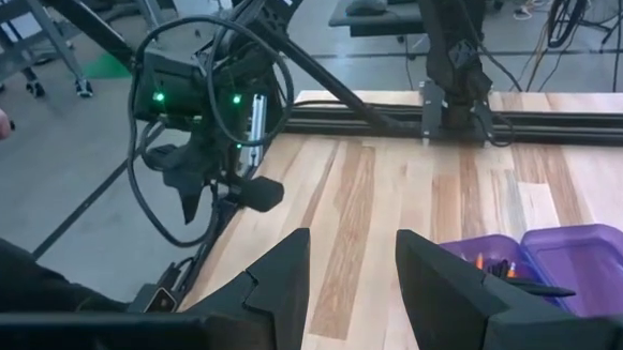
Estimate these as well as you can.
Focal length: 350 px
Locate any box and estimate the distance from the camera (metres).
(561, 267), 0.426 m
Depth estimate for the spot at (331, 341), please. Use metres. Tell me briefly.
Roughly 0.405 m.
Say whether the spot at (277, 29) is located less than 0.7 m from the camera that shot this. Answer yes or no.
yes
